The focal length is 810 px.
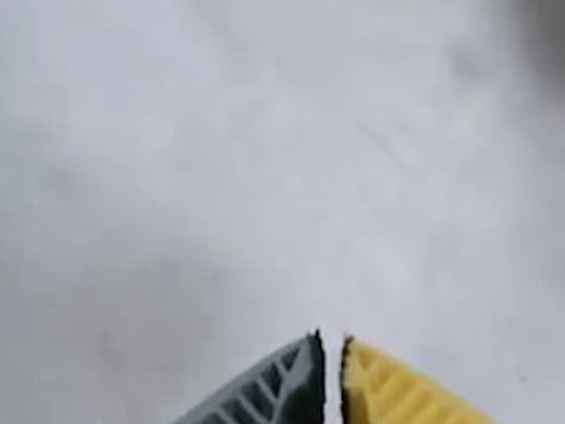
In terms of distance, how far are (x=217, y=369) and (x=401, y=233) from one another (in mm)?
50

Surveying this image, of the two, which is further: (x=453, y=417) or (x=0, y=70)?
(x=0, y=70)

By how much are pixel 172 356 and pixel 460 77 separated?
88mm

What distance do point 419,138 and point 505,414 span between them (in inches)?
2.46

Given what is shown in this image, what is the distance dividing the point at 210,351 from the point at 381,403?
7.2cm

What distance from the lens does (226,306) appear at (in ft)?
0.591

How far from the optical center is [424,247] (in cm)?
17.4

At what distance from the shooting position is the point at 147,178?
0.184 meters

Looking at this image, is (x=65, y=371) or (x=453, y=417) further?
(x=65, y=371)

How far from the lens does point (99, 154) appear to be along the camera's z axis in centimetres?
18.4

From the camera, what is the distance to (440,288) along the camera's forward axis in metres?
0.173

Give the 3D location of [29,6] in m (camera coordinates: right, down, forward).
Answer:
(-0.055, -0.045, 0.186)

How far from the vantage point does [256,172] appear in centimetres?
18.0

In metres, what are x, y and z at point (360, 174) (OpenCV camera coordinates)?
(0.017, -0.008, 0.176)

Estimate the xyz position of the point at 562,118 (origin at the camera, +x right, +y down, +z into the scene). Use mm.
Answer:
(60, -20, 171)

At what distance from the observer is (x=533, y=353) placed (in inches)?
6.74

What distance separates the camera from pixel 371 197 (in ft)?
0.577

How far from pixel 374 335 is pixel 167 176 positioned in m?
0.057

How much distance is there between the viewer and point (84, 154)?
0.185m

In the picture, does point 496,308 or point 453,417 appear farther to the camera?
point 496,308
